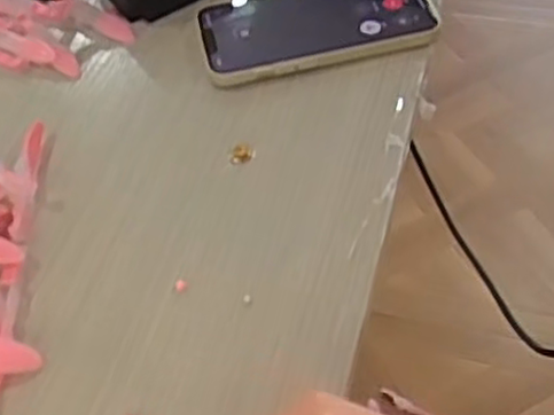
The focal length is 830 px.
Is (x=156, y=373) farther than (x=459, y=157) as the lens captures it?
No

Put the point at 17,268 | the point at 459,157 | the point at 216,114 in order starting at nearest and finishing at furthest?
the point at 17,268 < the point at 216,114 < the point at 459,157

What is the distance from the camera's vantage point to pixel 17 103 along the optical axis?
497 millimetres

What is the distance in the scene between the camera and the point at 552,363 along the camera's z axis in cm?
114.1

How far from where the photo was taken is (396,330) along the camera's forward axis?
3.986 ft

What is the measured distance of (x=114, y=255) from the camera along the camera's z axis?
16.66 inches

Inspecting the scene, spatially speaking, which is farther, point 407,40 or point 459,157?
point 459,157

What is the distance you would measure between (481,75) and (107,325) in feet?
4.247

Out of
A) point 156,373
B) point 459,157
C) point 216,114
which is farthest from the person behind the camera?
point 459,157

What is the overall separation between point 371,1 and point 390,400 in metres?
0.749

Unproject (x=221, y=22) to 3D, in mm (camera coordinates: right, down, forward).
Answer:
(-34, -115, 507)

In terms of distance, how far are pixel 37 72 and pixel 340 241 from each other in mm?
229

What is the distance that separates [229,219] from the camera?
0.431m

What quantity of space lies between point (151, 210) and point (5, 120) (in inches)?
4.63

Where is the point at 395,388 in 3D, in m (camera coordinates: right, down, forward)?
(0.163, 0.249, 1.157)

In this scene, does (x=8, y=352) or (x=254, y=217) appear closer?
(x=8, y=352)

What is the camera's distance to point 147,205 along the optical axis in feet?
1.457

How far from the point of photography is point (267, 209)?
1.429 ft

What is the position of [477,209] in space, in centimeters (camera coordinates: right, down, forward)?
(33.6, 0.2, 137.9)

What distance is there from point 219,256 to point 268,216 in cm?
3.7

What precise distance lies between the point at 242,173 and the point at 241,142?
21 millimetres

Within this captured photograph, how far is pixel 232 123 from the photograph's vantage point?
46.9 cm

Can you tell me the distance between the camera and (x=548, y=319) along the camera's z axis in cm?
124.6
